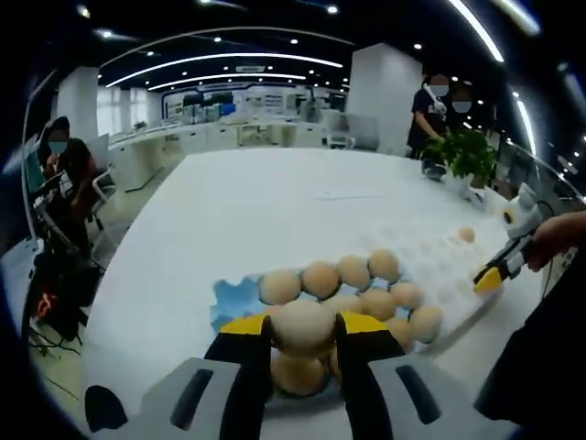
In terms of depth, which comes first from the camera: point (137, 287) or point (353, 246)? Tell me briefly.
Comparing point (137, 287) and point (353, 246), the smaller distance from the camera belongs to point (137, 287).
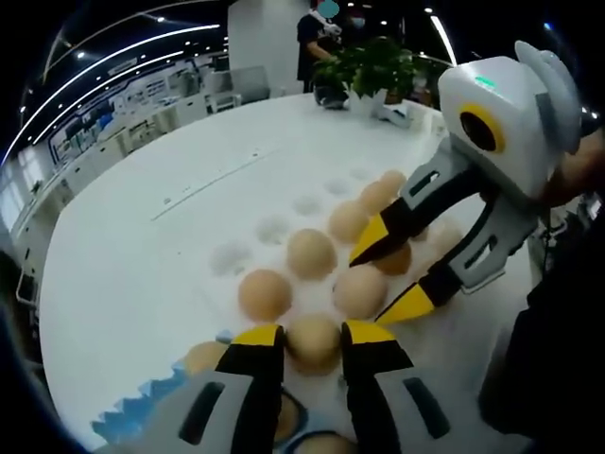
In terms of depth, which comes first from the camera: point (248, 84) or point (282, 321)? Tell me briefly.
Comparing point (248, 84) and point (282, 321), the smaller distance from the camera belongs to point (282, 321).
